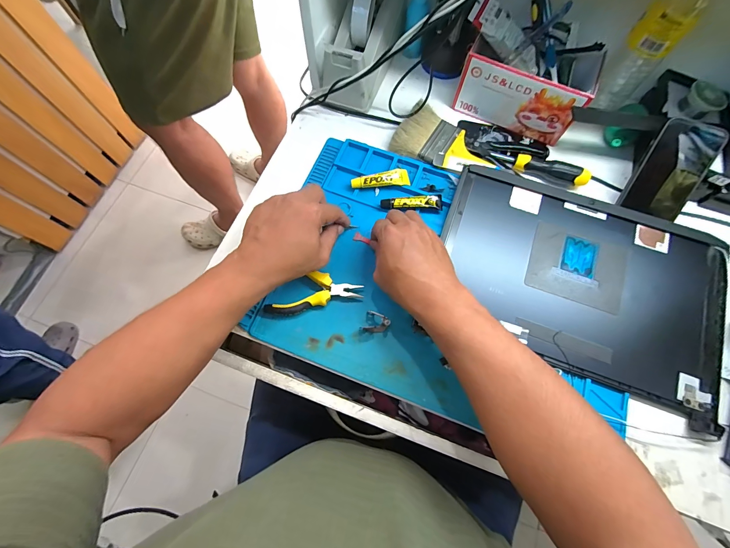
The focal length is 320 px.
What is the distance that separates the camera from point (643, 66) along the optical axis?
456 mm

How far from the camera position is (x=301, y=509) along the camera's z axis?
0.26m

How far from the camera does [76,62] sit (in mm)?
1102

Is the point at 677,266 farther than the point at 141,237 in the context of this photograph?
No

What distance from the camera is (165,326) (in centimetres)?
30.5

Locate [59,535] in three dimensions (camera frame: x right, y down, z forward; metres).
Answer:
(-0.199, 0.170, 0.207)

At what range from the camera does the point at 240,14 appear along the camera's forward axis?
30.08 inches

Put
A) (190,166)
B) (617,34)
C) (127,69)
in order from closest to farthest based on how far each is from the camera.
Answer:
1. (617,34)
2. (127,69)
3. (190,166)

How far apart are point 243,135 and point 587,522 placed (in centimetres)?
144.1

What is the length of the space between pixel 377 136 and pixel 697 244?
0.47 meters

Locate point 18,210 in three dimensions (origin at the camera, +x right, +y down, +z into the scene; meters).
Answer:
(-1.206, -0.222, 1.108)

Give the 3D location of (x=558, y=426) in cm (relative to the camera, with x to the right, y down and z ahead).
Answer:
(15.3, 12.0, 25.2)

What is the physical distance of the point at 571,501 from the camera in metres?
0.23

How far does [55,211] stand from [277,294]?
1326mm

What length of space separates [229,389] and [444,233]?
40.10 inches

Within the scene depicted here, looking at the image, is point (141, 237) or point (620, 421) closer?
point (620, 421)

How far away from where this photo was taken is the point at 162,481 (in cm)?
102.4

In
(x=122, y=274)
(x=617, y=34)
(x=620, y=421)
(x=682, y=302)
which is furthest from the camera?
(x=122, y=274)

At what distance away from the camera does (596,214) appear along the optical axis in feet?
1.46

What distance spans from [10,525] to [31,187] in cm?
139.1

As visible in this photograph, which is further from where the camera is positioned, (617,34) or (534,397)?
(617,34)

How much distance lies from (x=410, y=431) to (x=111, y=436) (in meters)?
0.30

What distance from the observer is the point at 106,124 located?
122.9cm
